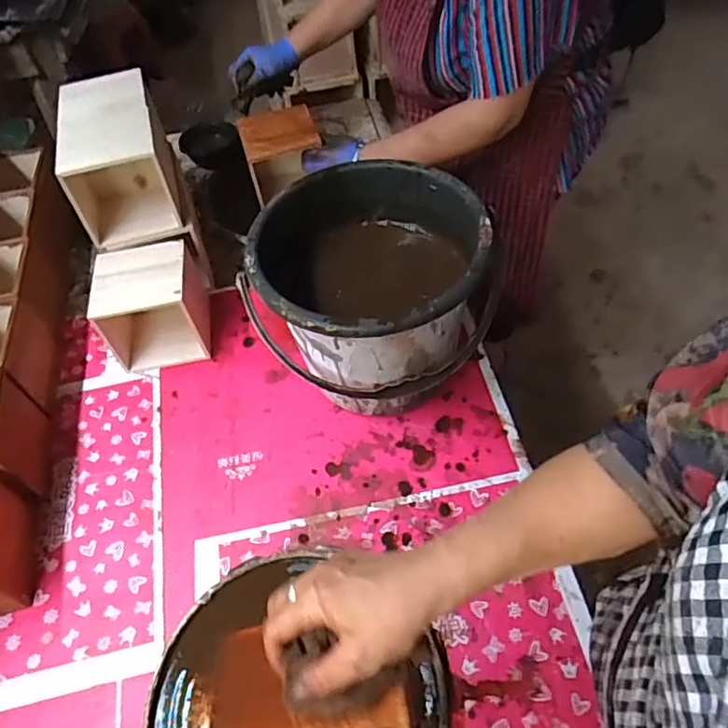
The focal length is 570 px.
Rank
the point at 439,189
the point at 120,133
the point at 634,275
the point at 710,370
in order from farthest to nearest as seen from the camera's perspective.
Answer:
the point at 634,275 > the point at 120,133 > the point at 439,189 > the point at 710,370

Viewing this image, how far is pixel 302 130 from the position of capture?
94.3cm

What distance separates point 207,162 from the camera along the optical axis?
114.5cm

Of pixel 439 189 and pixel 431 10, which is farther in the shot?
pixel 431 10

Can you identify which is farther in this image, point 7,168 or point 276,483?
point 7,168

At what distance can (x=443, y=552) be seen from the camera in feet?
1.186

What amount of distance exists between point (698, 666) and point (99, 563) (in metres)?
0.634

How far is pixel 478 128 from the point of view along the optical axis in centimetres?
80.1

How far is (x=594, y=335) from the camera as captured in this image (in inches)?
62.68

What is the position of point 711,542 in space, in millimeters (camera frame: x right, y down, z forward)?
(161, 83, 265)

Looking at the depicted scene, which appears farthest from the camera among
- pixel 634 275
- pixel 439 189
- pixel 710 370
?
pixel 634 275

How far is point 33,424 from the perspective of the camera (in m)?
0.736

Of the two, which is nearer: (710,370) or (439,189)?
(710,370)

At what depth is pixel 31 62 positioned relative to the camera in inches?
54.51

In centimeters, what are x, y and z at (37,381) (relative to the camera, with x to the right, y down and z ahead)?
(-44.2, 2.3, 77.6)

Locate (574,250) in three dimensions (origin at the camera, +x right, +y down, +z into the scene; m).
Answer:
(0.678, -0.365, 1.845)

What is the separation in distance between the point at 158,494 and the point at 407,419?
1.092 ft

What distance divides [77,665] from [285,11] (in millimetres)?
1615

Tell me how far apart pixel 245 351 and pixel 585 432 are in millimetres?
1057

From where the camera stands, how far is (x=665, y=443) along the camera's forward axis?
0.364m

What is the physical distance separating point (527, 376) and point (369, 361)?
40.67 inches

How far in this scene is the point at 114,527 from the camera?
70.3cm

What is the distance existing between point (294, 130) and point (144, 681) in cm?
80.0
